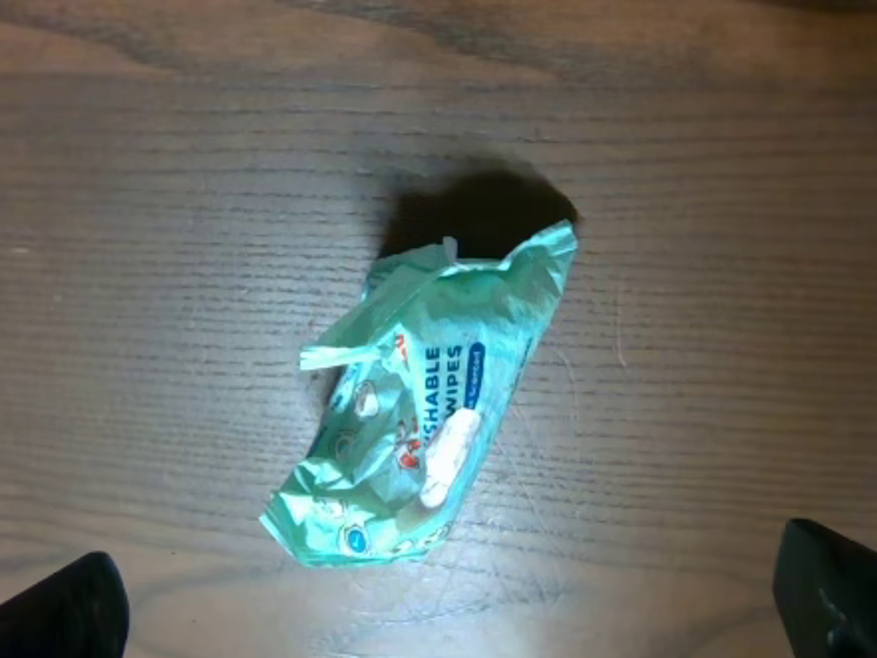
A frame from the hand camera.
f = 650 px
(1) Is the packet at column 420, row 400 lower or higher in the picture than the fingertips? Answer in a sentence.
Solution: In the picture, the packet at column 420, row 400 appears higher than the fingertips.
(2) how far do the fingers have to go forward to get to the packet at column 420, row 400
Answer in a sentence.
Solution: The along-axis distance from the fingertips to the packet at column 420, row 400 works out to 6.8 centimetres.
